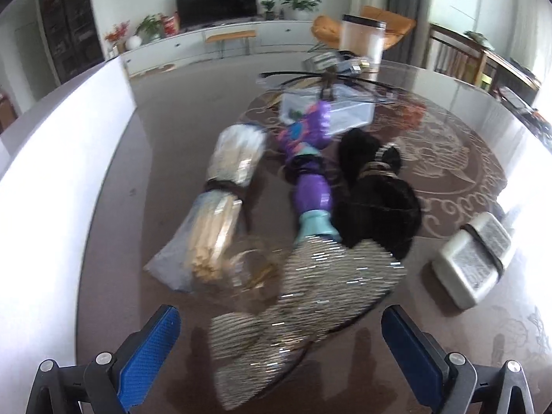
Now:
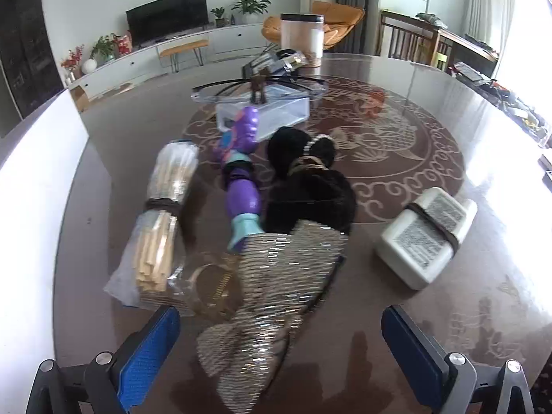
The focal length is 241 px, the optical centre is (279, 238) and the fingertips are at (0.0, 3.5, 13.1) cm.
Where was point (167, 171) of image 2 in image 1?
[234, 153]
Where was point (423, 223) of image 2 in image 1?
[475, 245]
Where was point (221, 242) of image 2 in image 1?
[284, 236]
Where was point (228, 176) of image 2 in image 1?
[297, 169]
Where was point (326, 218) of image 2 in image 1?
[398, 227]
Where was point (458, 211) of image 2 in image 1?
[505, 238]
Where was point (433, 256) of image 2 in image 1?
[482, 278]
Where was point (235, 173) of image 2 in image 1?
[306, 166]
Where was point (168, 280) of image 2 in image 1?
[225, 268]
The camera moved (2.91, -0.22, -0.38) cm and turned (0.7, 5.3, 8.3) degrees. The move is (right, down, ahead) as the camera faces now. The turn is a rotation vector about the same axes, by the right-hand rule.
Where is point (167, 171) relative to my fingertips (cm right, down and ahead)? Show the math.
Same point in image 1: (234, 153)
Lens distortion: too large to triangulate
Depth by eye ≈ 16.8 cm
Right of the camera ≈ -8.8 cm
Down from the camera ≈ -5.2 cm
From the fingertips = (right, down, depth) − fingertips = (-8.8, -5.2, 16.8) − (0.0, 3.5, 13.1) = (-8.8, -8.7, 3.7) cm
Would closing now pinch that exact spot? no
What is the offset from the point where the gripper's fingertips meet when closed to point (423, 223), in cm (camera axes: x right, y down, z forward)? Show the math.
Same point in image 1: (475, 245)
Lens distortion: too large to triangulate
Depth by eye ≈ 15.3 cm
Right of the camera ≈ 10.5 cm
Down from the camera ≈ -1.1 cm
From the fingertips = (right, down, depth) − fingertips = (10.5, -1.1, 15.3) − (0.0, 3.5, 13.1) = (10.5, -4.6, 2.2) cm
Would closing now pinch that exact spot? no
